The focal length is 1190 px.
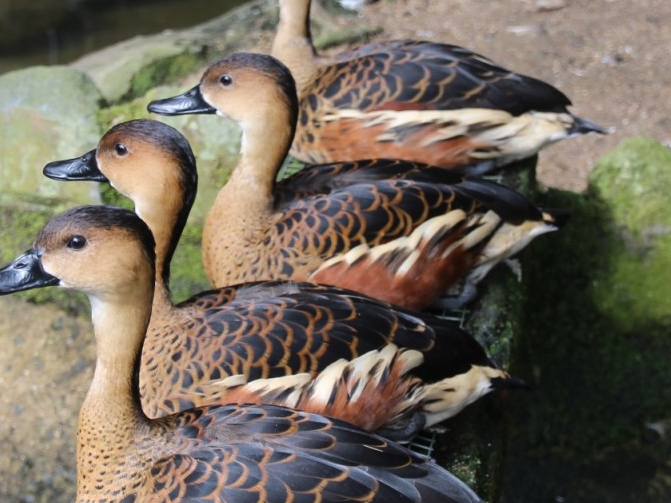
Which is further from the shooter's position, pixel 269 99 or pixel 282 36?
pixel 282 36

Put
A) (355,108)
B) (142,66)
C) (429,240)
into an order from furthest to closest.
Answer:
(142,66) > (355,108) > (429,240)

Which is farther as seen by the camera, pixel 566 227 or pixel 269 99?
pixel 566 227

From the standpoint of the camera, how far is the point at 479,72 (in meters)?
4.46

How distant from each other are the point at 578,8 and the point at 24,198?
351cm

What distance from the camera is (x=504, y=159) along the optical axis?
449cm

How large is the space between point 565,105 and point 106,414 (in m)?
2.40

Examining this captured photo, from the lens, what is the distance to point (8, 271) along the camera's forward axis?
116 inches

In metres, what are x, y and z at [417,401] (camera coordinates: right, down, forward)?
(0.22, 0.41, 3.29)

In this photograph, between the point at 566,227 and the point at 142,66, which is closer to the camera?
the point at 566,227

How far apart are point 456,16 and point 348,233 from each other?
12.0ft

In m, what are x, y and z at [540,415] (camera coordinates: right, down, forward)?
(0.81, 0.65, 4.75)

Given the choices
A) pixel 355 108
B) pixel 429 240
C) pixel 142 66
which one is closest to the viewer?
pixel 429 240

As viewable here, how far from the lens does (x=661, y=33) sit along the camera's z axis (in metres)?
6.64

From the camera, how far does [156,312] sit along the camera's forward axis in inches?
133

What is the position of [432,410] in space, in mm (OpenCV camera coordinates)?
(271, 444, 3347)

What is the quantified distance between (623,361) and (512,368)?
25.7 inches

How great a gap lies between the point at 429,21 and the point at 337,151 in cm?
270

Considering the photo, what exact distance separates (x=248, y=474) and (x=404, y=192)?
1.35m

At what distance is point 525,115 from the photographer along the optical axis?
4413 millimetres

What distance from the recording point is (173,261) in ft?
16.4

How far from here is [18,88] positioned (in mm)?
5181

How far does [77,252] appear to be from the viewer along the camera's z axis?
9.30 feet
